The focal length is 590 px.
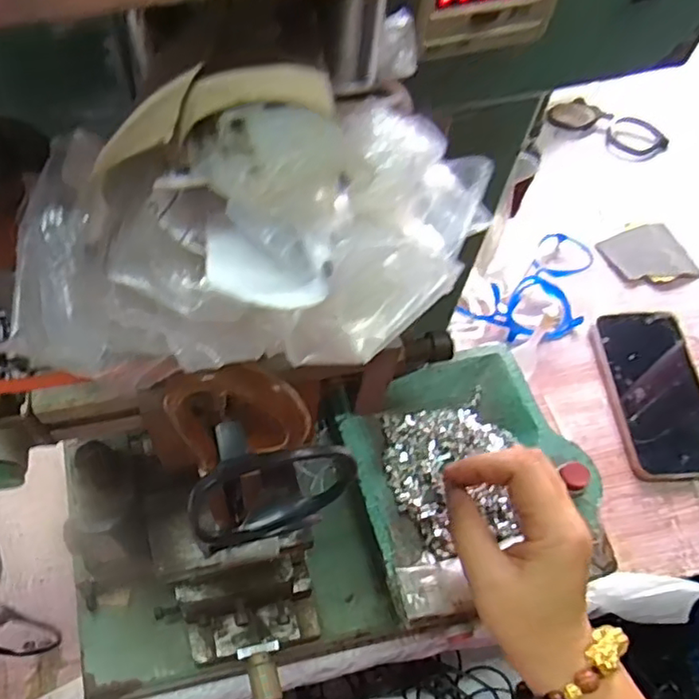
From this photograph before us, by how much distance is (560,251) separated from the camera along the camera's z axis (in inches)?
25.67

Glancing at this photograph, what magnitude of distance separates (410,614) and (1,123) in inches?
13.19

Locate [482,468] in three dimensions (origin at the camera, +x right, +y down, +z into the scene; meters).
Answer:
(0.074, 0.071, 0.347)

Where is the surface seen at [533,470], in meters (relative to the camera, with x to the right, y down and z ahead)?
(0.098, 0.069, 0.332)

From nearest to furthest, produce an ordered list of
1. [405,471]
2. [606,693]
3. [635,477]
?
[606,693], [405,471], [635,477]

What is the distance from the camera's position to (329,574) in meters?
0.393

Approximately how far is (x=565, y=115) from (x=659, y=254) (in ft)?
0.723

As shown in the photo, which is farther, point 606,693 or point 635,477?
point 635,477

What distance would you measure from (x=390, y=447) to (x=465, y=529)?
0.107 m

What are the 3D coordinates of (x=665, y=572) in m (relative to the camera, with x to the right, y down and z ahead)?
(0.240, 0.175, 0.472)

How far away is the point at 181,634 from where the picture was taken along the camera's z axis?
36.6cm

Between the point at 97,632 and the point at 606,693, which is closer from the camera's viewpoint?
the point at 606,693

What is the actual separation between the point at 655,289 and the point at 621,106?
744mm

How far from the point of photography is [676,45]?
262mm

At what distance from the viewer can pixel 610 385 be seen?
22.13 inches

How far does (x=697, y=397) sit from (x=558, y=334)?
0.125 metres

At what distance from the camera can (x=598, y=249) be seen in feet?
2.193

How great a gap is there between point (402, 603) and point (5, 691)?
29.3 cm

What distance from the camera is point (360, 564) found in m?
0.404

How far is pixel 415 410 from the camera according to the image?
0.467 meters

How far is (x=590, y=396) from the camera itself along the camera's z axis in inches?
22.10

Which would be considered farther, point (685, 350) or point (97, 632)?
point (685, 350)

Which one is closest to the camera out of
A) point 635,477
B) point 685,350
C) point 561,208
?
point 635,477
